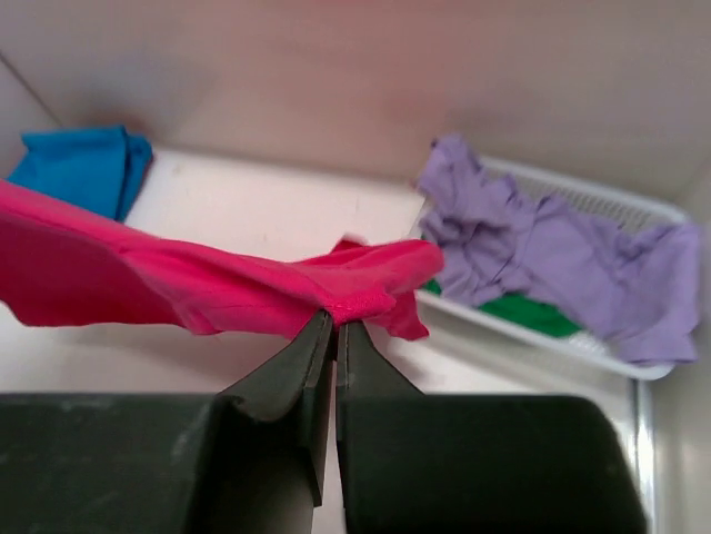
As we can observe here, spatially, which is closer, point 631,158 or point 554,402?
point 554,402

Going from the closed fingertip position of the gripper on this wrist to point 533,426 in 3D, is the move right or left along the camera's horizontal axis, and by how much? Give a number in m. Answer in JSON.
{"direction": "right", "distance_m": 0.020}

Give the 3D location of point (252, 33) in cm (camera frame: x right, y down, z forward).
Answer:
(-14.5, -33.7, 60.7)

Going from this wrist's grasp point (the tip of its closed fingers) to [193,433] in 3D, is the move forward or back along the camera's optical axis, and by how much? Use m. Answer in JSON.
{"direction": "back", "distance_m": 0.115}

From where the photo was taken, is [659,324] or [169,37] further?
[169,37]

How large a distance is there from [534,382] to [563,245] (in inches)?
8.63

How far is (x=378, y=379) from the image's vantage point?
8.7 centimetres

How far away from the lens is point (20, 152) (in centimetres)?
90.8

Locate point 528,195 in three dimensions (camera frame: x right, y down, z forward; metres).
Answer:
(0.281, -0.128, 0.708)

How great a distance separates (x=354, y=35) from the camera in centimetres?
57.5

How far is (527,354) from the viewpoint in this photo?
0.64 metres

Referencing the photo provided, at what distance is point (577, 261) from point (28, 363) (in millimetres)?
892

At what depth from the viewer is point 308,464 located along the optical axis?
0.276 ft

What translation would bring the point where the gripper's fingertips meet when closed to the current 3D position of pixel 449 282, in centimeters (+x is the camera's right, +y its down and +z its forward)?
(14.9, -0.4, 51.5)

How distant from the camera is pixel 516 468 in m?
0.03

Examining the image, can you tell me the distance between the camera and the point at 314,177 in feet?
2.72

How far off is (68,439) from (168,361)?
2.352ft

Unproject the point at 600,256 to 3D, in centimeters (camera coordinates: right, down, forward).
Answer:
(37.9, -2.7, 67.0)

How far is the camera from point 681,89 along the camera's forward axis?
531mm

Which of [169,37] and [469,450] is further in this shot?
[169,37]

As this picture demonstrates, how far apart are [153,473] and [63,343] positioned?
2.749 ft

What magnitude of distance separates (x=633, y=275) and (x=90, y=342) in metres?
0.87

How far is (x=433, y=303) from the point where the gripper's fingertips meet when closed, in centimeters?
49.0

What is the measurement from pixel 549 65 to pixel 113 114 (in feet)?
2.48

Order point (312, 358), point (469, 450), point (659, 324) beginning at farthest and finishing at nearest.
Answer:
point (659, 324)
point (312, 358)
point (469, 450)

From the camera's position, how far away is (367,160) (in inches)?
30.26

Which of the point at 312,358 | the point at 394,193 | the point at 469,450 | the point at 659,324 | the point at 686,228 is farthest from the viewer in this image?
the point at 394,193
